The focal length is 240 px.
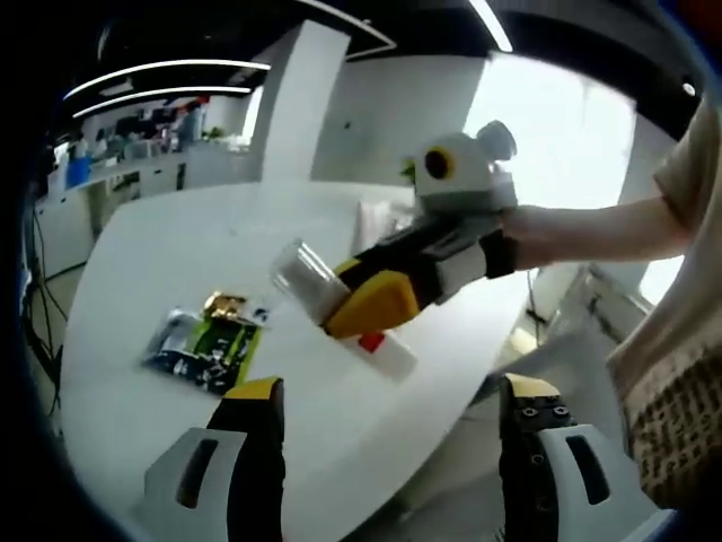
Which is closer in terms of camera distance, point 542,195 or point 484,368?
point 484,368

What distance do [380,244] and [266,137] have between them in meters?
2.692

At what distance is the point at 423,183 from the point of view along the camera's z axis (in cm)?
18.3

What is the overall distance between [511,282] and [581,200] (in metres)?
1.851

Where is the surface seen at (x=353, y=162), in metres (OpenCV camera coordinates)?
(-0.392, -1.520, 2.875)

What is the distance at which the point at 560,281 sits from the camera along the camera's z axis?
1827mm

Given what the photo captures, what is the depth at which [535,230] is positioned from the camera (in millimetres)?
176

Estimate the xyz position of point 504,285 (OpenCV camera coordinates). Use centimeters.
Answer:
(35.8, 2.2, 64.2)

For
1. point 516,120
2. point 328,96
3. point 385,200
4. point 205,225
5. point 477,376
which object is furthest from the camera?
point 328,96

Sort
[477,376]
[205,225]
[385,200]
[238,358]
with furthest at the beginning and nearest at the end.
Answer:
[385,200] > [205,225] > [477,376] > [238,358]

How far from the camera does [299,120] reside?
7.149ft

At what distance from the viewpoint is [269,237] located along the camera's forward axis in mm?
523

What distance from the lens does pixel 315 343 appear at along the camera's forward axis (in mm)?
302

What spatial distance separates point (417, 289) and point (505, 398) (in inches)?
2.91

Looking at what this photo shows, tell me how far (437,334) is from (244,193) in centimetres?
86.1

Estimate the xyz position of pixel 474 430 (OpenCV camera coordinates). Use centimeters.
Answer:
(11.2, 18.8, 23.5)

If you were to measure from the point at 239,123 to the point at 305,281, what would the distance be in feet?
15.517

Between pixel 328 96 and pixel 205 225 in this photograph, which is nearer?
pixel 205 225

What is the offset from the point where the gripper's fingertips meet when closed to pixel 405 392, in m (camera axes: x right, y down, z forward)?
(0.030, 0.091, 0.147)

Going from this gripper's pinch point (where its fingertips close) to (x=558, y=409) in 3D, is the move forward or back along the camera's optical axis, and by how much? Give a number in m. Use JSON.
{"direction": "back", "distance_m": 0.058}

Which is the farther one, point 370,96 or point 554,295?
point 370,96

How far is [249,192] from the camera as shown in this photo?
2.639ft

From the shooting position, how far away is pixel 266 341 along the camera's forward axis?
27.9 cm

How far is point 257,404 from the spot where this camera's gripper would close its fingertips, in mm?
68

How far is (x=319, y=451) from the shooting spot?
182mm

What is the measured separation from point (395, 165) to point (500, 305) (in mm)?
2533

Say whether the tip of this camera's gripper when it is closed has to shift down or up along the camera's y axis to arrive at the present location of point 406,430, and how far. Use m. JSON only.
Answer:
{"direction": "down", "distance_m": 0.118}
